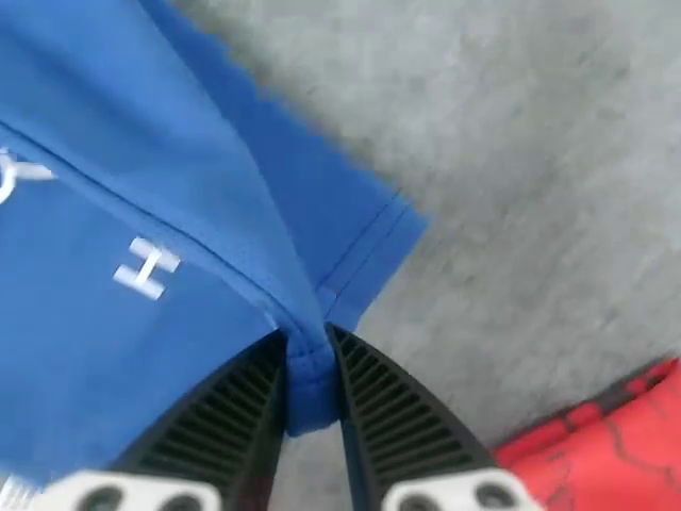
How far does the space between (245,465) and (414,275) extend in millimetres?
143

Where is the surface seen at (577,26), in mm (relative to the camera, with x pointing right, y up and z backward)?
(101, 102, -214)

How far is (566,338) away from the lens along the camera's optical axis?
23.6 cm

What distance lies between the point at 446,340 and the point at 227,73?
14.7 centimetres

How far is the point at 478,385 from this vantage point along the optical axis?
0.757 ft

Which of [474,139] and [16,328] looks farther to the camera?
[474,139]

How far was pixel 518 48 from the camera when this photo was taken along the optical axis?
21.0 centimetres

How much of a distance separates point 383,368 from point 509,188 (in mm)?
136

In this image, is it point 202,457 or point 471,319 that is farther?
point 471,319

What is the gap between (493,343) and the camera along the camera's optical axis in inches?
8.99

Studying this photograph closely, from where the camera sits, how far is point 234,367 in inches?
4.22

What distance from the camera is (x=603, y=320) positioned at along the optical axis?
0.782 ft

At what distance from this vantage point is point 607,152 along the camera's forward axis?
0.738 ft

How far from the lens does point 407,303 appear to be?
217mm

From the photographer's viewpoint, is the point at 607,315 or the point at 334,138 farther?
the point at 607,315

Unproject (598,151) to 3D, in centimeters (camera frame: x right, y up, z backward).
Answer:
(11.5, 4.8, -22.4)

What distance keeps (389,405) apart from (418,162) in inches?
5.18
